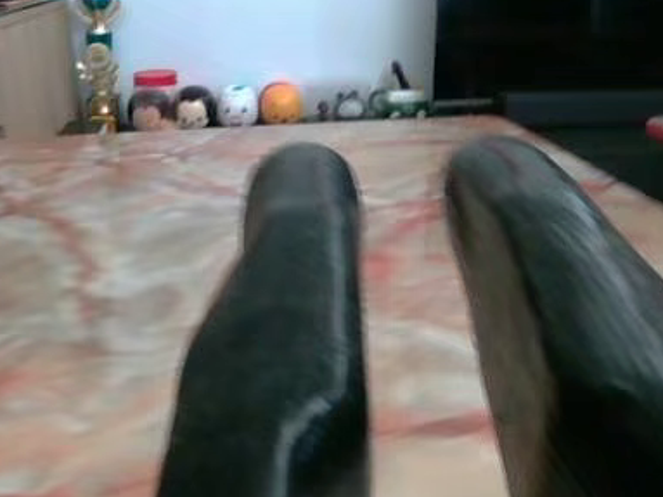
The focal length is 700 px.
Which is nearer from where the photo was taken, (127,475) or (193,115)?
(127,475)

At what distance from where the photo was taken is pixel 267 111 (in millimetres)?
1581

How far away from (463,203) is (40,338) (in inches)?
17.33

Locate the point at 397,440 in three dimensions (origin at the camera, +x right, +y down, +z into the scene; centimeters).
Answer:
(3.5, 10.0, 37.4)

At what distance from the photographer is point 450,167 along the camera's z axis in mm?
101

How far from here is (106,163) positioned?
86.3 cm

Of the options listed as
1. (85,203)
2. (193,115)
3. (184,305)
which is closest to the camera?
(184,305)

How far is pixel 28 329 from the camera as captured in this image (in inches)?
19.07

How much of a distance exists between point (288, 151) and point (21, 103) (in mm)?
1172

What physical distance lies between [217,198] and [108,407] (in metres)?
0.361

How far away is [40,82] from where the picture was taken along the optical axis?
4.085 ft

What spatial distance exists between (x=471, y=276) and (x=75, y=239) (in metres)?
0.595

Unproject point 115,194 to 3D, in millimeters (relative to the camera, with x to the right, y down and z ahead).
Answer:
(-235, -58, 753)

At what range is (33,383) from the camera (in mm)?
427

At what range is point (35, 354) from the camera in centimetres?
45.7

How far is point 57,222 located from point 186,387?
2.157ft

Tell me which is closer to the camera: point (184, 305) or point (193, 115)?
point (184, 305)

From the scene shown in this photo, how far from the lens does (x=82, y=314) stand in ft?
1.652

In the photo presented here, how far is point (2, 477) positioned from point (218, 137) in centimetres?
66.8

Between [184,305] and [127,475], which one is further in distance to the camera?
[184,305]

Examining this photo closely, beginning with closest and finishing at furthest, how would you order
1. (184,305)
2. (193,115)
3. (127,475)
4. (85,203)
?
(127,475) → (184,305) → (85,203) → (193,115)

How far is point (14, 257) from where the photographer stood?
59.8 centimetres

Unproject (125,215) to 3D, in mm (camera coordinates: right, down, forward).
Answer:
(-204, -32, 688)
